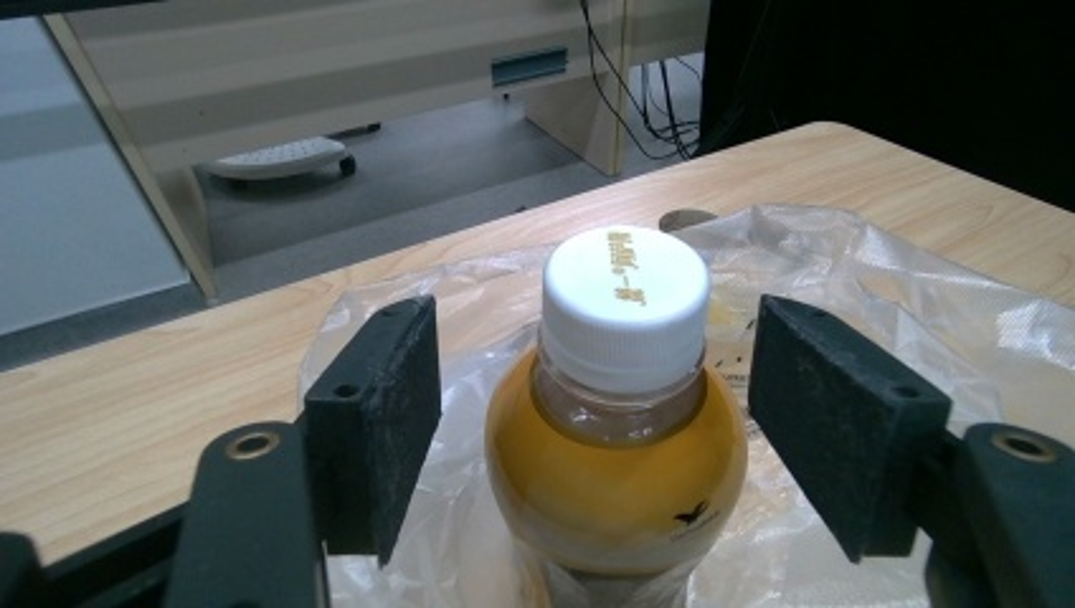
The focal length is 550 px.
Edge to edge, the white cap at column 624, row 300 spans three centimetres.
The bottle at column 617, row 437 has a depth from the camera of ten centimetres.
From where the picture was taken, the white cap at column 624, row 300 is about nine centimetres away.
